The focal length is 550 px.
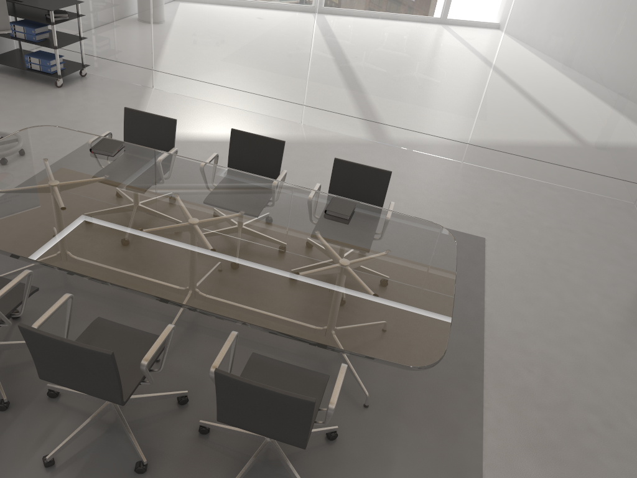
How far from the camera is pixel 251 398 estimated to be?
2.23 metres

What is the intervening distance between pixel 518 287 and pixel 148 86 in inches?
191

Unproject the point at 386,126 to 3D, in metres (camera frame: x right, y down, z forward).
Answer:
(0.76, -1.25, 6.15)

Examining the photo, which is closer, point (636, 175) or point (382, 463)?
point (382, 463)

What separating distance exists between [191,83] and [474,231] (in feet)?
12.2

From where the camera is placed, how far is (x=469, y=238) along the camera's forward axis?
4831mm

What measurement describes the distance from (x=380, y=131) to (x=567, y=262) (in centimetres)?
250

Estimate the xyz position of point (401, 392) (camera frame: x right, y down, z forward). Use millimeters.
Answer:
(493, 911, 3276)

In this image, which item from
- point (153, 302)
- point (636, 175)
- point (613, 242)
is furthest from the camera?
point (636, 175)

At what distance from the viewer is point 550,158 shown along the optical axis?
5.87 meters

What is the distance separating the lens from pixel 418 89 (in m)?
5.85

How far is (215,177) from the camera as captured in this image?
3.61 m

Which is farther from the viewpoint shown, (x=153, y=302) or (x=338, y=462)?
(x=153, y=302)

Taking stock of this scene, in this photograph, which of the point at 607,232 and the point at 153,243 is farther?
the point at 607,232

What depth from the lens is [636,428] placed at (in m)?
3.31

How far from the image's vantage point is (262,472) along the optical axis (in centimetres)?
273

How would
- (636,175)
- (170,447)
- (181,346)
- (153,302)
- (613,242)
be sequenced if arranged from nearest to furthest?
(170,447), (181,346), (153,302), (613,242), (636,175)

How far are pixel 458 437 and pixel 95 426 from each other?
1934 millimetres

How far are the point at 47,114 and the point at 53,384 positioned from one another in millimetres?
3739

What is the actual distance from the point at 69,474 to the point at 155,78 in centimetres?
506

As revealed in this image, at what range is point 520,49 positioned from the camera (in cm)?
540

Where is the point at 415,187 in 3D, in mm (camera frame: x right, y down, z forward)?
(970, -518, 5496)

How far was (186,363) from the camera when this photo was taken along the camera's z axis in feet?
10.6
